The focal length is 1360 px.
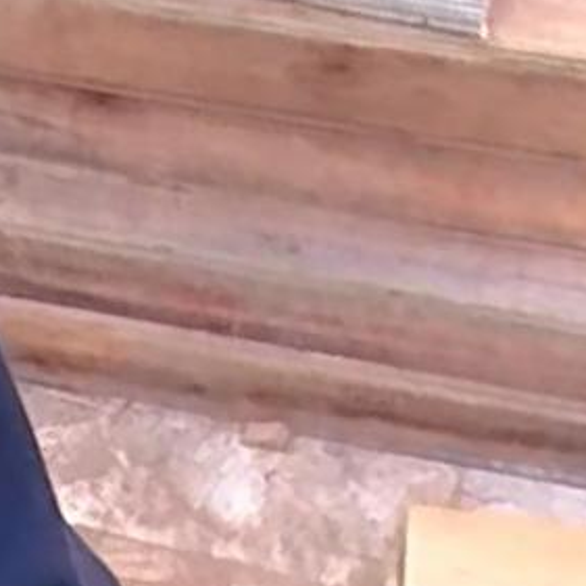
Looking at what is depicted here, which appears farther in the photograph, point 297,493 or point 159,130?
point 297,493

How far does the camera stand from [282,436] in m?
1.069

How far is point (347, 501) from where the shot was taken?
104.0 centimetres

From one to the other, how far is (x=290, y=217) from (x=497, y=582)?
27.8cm

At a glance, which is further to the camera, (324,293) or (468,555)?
(324,293)

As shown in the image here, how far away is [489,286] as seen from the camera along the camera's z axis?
3.160ft

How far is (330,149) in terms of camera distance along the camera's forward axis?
0.909 meters

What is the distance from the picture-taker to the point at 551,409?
1000 mm

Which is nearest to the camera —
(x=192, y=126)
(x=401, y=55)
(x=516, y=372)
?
(x=401, y=55)

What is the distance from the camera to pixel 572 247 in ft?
3.016

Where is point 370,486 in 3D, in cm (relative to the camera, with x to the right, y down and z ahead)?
(5.8, 14.5, 104.8)

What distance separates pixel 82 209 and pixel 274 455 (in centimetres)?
24.2

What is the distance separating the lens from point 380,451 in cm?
106.6

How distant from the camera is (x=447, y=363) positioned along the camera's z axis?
3.403 feet

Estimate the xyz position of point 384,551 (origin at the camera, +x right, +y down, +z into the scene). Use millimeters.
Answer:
(64, 182, 989)

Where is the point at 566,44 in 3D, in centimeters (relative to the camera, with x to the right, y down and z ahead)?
(16.7, -15.1, 82.5)

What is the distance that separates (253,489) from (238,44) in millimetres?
349

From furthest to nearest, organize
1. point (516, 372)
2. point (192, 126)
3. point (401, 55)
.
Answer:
1. point (516, 372)
2. point (192, 126)
3. point (401, 55)

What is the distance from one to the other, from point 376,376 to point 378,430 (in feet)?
0.154

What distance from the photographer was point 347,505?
1.037 metres

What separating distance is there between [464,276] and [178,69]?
0.248m

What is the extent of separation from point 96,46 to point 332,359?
305 millimetres

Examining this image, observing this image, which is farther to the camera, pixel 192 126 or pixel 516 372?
pixel 516 372
